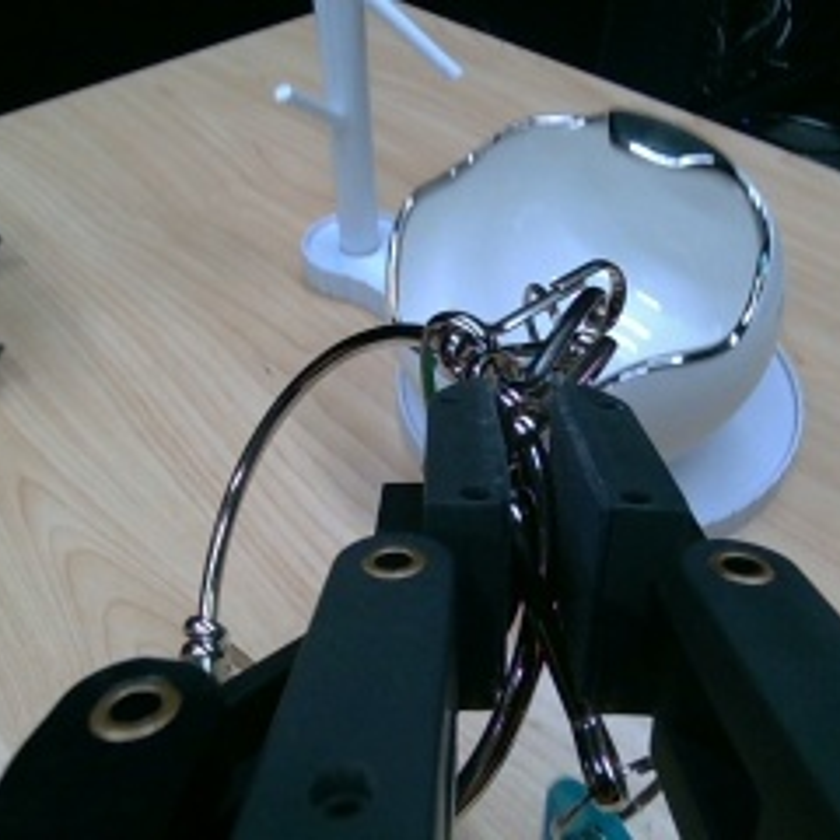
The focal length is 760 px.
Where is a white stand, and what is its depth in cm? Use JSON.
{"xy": [344, 239], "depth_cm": 37.6}
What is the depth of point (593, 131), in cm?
27.4
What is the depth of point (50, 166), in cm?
46.6
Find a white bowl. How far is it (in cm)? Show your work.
Pixel: (607, 187)
Edge pixels: (442, 175), (776, 346)
Span in the image = √((776 - 442)² + (346 - 175)²) = 375 px
Actual span ≈ 13.6 cm
Distance from the camera = focal length · actual span / span in the image = 760 · 13.6 / 375 = 27.6 cm
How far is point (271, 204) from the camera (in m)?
0.44
